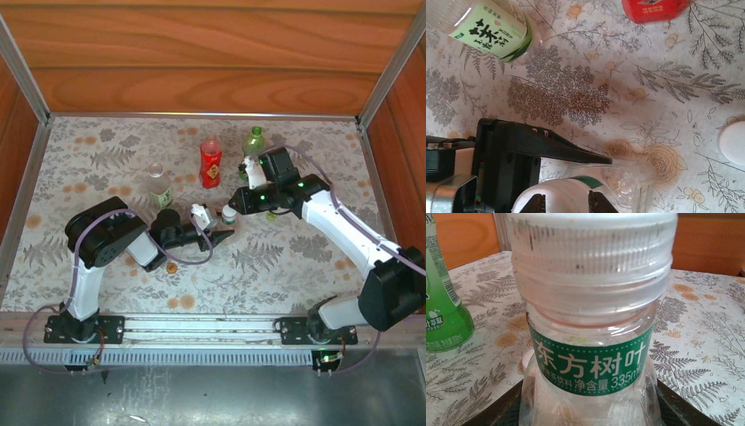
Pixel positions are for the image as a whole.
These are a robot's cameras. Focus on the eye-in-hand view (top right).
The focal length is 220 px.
Operator: Measure how far the loose cap at (732, 139) is from the gripper's fingertips.
(A) 54.4 centimetres
(B) 10.1 centimetres
(C) 31.1 centimetres
(D) 17.8 centimetres
Robot: D
